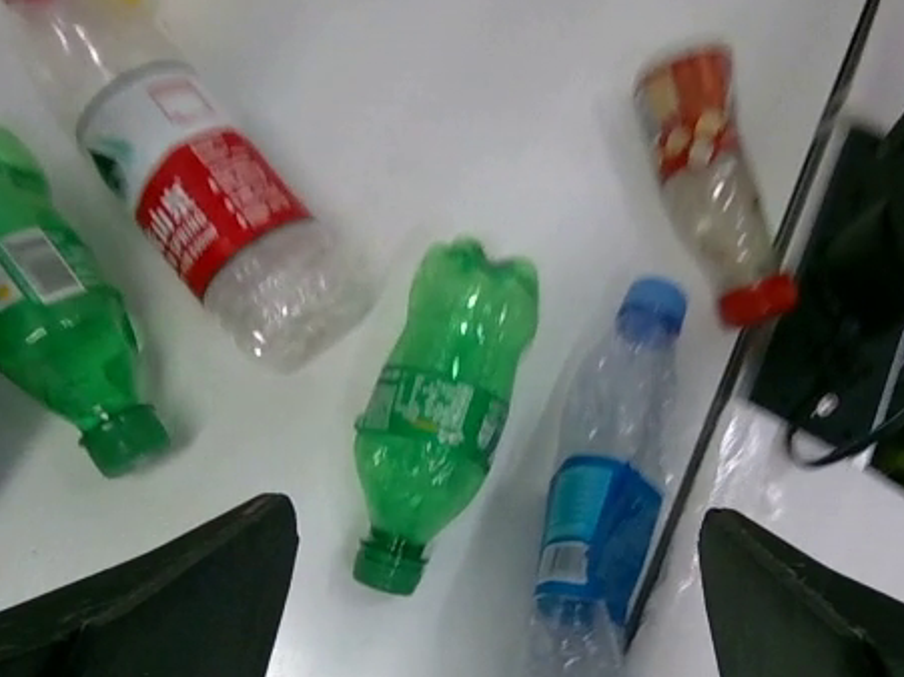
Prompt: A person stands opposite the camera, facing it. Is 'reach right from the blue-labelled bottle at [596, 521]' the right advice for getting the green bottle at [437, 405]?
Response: yes

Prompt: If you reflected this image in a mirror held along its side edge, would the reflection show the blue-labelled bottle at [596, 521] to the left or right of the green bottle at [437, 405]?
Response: left

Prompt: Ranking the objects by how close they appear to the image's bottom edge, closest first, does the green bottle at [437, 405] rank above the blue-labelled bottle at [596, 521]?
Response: no

